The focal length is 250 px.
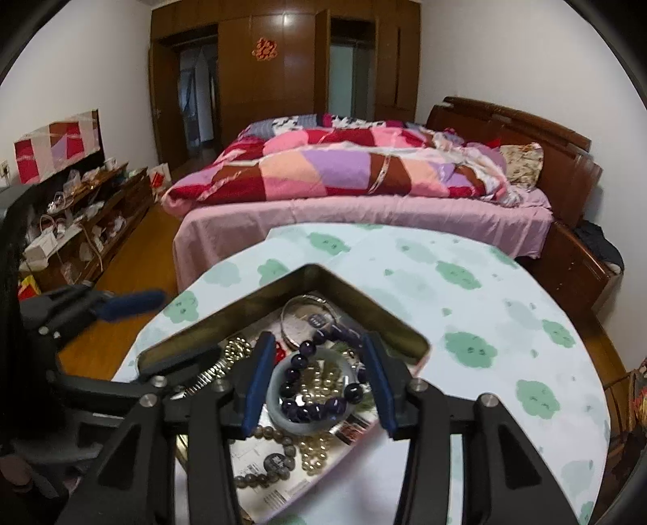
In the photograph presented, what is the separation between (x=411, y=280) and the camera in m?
0.299

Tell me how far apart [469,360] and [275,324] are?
0.205 meters

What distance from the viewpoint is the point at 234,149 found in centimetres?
119.9

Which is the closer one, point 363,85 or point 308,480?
point 308,480

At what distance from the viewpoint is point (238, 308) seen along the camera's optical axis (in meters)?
0.214

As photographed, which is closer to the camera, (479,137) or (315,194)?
(315,194)

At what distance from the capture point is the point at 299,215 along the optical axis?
0.803 metres

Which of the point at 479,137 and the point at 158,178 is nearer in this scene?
the point at 479,137

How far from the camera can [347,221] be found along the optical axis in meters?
0.833

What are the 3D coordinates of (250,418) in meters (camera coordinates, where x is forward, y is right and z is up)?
(0.070, -0.021, -0.047)

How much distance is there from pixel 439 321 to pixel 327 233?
206mm

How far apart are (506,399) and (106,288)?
1.728 metres

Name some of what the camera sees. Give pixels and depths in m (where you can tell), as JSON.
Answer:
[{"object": "table", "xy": [485, 323], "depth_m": 0.240}, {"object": "metal tin", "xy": [251, 297], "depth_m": 0.217}, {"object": "pale green bangle", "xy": [275, 410]}, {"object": "dark purple bead bracelet", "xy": [311, 394]}, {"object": "silver bangle", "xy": [307, 319]}, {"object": "cluttered low shelf", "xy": [73, 218]}]

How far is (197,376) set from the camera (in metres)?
0.111

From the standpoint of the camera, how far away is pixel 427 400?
65 mm

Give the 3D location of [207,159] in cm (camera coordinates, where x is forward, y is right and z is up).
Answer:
(327.2, -166.9, 180.1)

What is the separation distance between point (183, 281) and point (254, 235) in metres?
0.336

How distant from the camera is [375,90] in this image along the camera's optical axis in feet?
8.038
